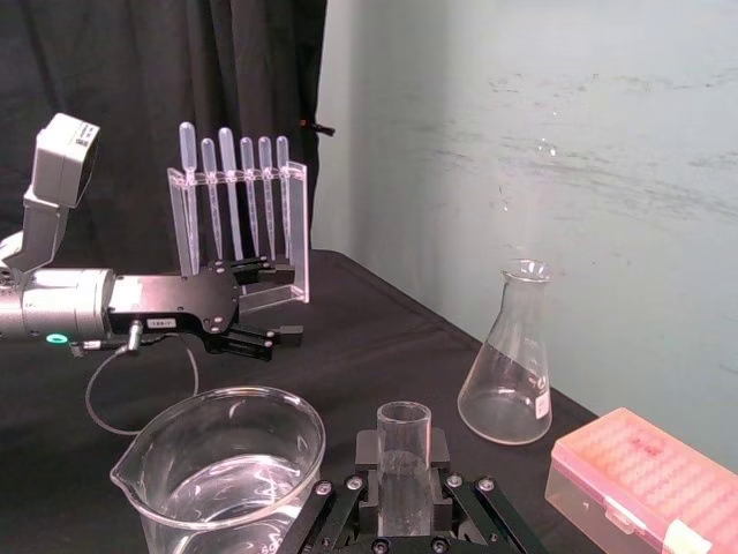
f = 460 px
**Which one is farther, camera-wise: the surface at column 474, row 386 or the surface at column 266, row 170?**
the surface at column 266, row 170

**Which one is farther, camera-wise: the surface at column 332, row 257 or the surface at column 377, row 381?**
the surface at column 332, row 257

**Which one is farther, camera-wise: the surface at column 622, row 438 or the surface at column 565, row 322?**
the surface at column 565, row 322

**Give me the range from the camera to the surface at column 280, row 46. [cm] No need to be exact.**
84 cm

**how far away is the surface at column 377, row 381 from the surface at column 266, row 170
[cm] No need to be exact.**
29 cm

